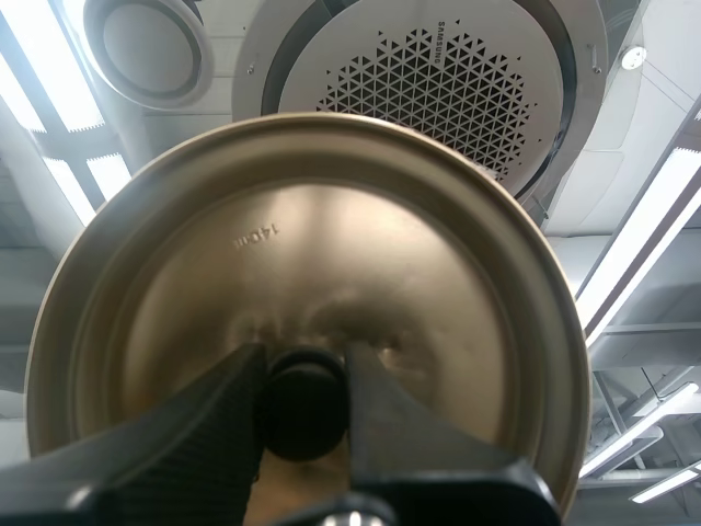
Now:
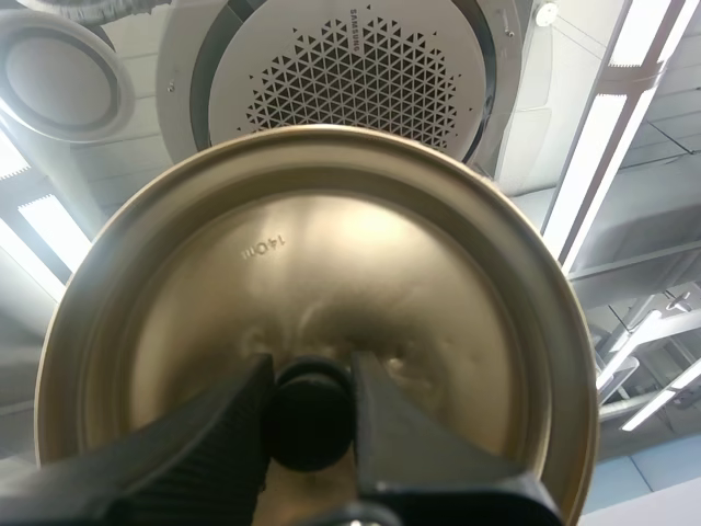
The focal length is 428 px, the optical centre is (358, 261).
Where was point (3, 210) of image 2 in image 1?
[73, 161]
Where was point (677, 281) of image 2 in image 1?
out of view
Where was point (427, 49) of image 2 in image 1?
[508, 73]
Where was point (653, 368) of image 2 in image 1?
[677, 444]
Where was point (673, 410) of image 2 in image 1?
[691, 492]
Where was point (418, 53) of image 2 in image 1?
[498, 75]
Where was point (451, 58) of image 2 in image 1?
[530, 86]
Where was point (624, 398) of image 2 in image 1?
[640, 468]
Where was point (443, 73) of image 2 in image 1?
[518, 100]
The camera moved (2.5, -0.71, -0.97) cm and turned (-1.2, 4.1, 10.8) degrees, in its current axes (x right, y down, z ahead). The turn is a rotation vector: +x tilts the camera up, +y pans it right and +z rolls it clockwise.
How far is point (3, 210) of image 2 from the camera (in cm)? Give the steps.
Match in image 1: (73, 161)
Lens distortion: small
Corrected for the turn = (73, 161) rotated by (1.2, -4.1, -10.8) degrees = (10, 207)
Disparity in x = 10 − 3 = 7 px, too small to triangulate
Estimated depth ≈ 102.7 cm
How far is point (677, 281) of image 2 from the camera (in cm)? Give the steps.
Match in image 1: out of view, so can't triangulate
Estimated depth ≈ 241.1 cm
